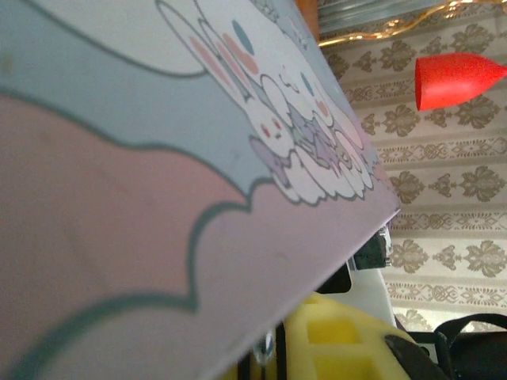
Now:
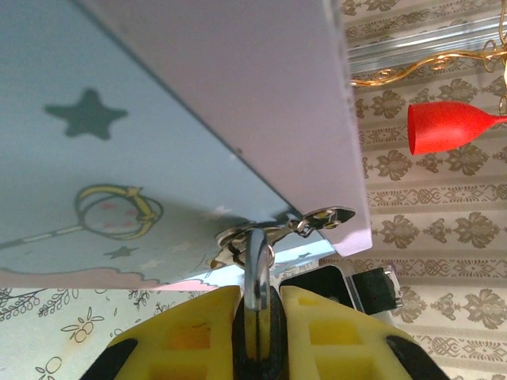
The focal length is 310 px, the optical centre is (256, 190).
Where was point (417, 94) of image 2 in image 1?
[428, 43]
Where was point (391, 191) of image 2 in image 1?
[398, 148]
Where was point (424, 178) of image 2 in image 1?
[431, 133]
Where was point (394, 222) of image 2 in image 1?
[399, 178]
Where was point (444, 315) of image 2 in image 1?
[445, 265]
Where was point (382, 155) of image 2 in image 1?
[389, 111]
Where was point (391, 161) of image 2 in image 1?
[399, 117]
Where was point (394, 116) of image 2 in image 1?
[403, 69]
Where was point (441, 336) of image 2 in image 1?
[441, 285]
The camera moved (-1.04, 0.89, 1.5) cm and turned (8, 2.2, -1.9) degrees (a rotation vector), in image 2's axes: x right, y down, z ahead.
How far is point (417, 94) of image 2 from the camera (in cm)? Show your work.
Match in image 1: (428, 43)
Lens distortion: small
With the camera's turn undone = (428, 43) rotated by (-8, -2.2, 1.9) degrees = (408, 100)
Shift in x = 408 - 417 = -9 px, too small to triangulate
Estimated depth ≈ 66.2 cm
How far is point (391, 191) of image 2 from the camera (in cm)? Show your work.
Match in image 1: (398, 148)
Lens distortion: small
With the camera's turn undone = (398, 148) rotated by (-8, -2.2, 1.9) degrees = (383, 196)
Shift in x = 383 - 391 = -8 px, too small to triangulate
Estimated depth ≈ 64.1 cm
